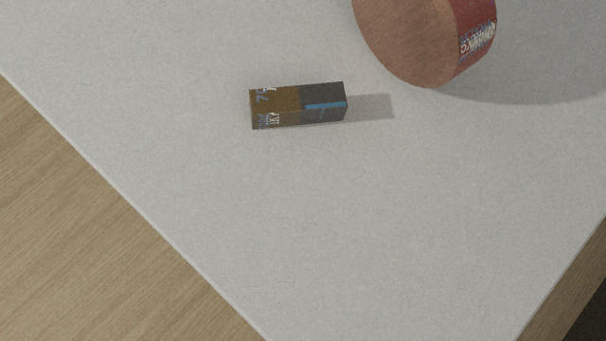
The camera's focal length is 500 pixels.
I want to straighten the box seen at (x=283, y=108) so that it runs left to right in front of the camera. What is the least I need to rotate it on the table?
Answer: Roughly 8 deg.
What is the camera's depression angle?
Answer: Roughly 71 deg.
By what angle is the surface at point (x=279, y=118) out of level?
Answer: Roughly 90 deg.
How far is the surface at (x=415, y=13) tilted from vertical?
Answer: Roughly 0 deg.
